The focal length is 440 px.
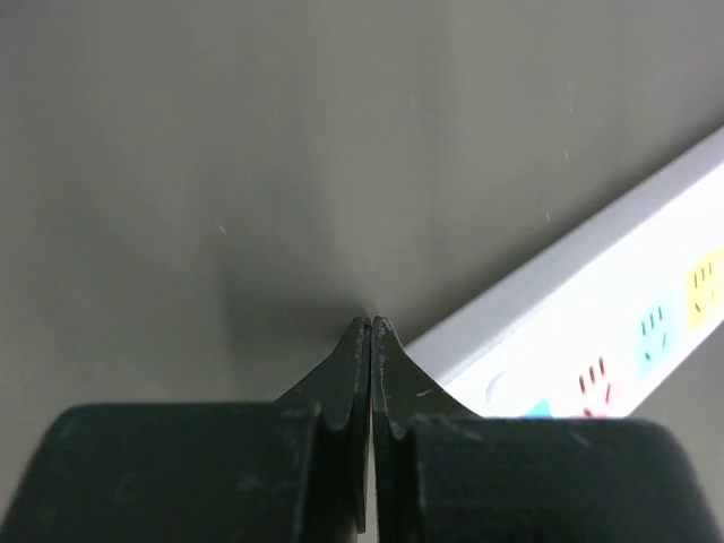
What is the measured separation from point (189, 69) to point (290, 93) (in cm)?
2.7

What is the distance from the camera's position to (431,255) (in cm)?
15.8

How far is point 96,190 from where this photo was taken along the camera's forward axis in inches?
4.19

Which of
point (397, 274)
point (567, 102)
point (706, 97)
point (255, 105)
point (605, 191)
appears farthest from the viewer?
point (706, 97)

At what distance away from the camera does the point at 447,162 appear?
15.5cm

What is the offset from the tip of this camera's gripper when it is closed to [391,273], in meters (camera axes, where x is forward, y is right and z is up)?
(0.002, 0.007, 0.019)

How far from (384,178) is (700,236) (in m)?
0.167

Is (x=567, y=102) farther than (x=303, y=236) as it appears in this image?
Yes

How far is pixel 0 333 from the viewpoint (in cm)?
10.2

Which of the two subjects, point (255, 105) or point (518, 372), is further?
point (518, 372)

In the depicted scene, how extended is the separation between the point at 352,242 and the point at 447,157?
0.046 metres

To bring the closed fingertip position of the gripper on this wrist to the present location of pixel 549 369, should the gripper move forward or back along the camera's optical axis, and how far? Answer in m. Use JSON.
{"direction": "forward", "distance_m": 0.019}

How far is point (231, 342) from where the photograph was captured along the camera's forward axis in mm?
129

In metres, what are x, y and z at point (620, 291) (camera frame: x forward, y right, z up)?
(0.183, 0.106, -0.008)

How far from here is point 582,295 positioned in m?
0.172

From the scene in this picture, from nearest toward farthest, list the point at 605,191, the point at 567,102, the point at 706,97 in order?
the point at 567,102 < the point at 605,191 < the point at 706,97

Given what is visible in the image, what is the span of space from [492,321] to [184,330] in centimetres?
10.2

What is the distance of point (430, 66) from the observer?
145mm

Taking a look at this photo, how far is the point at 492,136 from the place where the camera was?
6.40 inches

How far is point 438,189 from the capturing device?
15.5cm

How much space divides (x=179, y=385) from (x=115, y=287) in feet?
0.105

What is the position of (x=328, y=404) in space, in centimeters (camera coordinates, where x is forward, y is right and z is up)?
(7.9, -0.7, -2.4)

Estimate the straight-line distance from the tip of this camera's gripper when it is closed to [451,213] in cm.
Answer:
5.1

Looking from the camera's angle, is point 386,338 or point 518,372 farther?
point 518,372

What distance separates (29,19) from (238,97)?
4.6cm

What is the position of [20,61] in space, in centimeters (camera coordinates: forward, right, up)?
(9.6, -7.6, 4.6)

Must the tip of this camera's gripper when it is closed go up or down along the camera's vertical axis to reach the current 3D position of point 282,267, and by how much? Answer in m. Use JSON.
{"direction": "up", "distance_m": 0.021}
